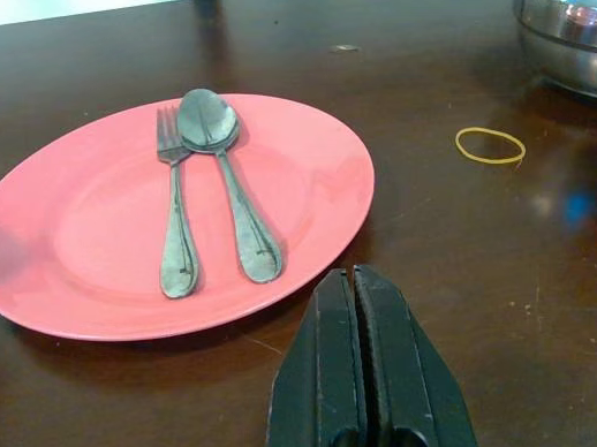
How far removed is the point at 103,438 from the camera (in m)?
0.174

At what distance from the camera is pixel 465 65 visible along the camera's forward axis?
0.405m

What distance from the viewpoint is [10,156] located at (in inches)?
13.50

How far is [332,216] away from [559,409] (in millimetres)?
129

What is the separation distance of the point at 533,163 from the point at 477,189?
48mm

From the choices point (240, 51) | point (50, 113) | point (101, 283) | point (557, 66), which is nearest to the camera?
point (101, 283)

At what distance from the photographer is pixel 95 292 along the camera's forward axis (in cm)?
21.9

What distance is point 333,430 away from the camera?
0.064 meters

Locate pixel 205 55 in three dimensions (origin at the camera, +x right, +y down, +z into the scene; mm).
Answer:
(-95, -171, 468)

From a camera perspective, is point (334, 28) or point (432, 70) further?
point (334, 28)

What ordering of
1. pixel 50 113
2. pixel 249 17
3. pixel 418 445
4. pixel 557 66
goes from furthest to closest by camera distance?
1. pixel 249 17
2. pixel 50 113
3. pixel 557 66
4. pixel 418 445

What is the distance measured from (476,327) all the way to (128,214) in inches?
7.67

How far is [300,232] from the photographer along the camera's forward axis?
24.0 centimetres

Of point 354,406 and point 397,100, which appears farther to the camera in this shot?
point 397,100

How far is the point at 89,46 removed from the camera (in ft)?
1.692

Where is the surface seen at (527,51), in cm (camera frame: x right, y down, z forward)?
(17.3, -13.0, 34.3)

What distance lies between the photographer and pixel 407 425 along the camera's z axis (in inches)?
2.51

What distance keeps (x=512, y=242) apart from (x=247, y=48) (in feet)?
1.132

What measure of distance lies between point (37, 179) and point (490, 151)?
28.5cm

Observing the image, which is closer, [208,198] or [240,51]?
[208,198]

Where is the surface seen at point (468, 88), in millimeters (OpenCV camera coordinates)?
(138, -110, 370)

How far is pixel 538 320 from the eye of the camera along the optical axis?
7.83 inches

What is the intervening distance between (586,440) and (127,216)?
0.240m
